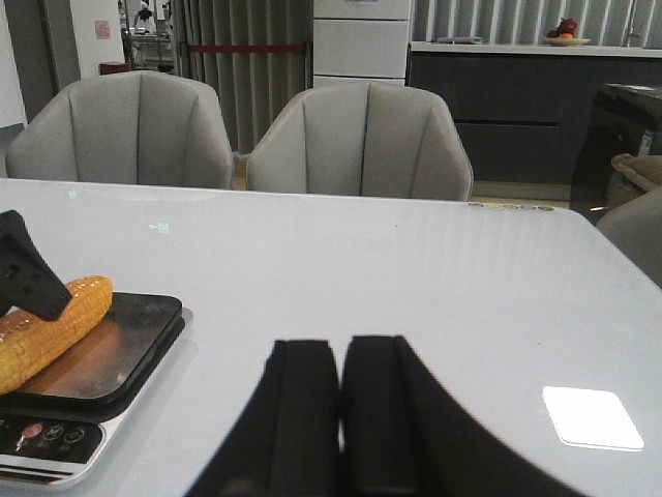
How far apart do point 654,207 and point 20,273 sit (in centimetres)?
77.1

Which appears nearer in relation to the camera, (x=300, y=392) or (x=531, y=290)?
(x=300, y=392)

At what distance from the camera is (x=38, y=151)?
1.126m

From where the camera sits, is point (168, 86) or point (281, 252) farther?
point (168, 86)

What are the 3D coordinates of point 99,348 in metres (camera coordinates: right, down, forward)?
(-0.175, 0.086, 0.393)

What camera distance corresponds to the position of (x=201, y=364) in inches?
17.22

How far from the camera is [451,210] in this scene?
832mm

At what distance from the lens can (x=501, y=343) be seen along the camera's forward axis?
484mm

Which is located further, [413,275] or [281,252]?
[281,252]

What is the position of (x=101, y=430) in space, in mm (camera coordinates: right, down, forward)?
(-146, 125, 332)

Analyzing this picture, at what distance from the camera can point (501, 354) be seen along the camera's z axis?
0.466 metres

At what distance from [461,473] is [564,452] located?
1.145 feet

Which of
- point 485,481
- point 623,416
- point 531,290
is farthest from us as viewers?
point 531,290

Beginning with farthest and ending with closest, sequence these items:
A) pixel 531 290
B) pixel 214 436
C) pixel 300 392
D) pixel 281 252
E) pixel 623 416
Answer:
1. pixel 281 252
2. pixel 531 290
3. pixel 623 416
4. pixel 214 436
5. pixel 300 392

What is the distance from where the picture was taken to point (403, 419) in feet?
0.278

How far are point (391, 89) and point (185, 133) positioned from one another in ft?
1.577

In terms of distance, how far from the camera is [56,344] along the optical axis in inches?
14.55

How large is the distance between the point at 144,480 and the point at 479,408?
0.246 m

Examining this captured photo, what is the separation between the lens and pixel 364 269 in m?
0.622

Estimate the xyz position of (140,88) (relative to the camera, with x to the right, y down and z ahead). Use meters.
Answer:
(-0.444, -0.349, 1.213)

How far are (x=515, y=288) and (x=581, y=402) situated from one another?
193mm

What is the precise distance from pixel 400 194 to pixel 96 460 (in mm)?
918

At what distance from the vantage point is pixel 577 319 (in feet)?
1.731
